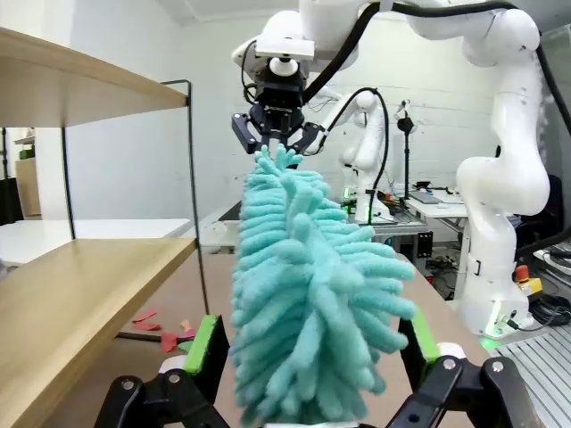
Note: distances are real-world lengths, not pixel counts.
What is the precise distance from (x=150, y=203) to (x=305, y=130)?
2.403m

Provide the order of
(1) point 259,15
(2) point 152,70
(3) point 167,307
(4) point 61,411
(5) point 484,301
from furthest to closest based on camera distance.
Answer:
(1) point 259,15
(2) point 152,70
(5) point 484,301
(3) point 167,307
(4) point 61,411

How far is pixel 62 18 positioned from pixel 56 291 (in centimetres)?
178.2

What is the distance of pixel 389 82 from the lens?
2.875 m

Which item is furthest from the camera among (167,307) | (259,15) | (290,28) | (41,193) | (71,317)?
(259,15)

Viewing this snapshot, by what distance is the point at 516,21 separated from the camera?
0.414 metres

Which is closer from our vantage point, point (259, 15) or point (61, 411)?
point (61, 411)

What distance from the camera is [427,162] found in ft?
10.017

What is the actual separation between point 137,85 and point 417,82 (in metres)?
3.299

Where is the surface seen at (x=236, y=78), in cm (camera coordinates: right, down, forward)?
(-53.3, -146.4, 285.1)

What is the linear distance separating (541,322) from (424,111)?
2.852 meters

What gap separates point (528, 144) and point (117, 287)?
684mm

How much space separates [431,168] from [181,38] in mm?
2878

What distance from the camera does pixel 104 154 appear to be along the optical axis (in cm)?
178.7

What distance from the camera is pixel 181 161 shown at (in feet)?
9.893

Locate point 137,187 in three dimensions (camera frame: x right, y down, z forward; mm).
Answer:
(-1185, -328, 2272)

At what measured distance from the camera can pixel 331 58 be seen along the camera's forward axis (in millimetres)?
460

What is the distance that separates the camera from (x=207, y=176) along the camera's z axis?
10.116 ft

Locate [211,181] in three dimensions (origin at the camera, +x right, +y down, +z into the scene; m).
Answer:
(-0.803, -0.485, 3.096)

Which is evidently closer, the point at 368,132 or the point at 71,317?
the point at 71,317

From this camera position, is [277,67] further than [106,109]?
Yes

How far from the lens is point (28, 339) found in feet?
0.506

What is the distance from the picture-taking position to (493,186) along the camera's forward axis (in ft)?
1.814
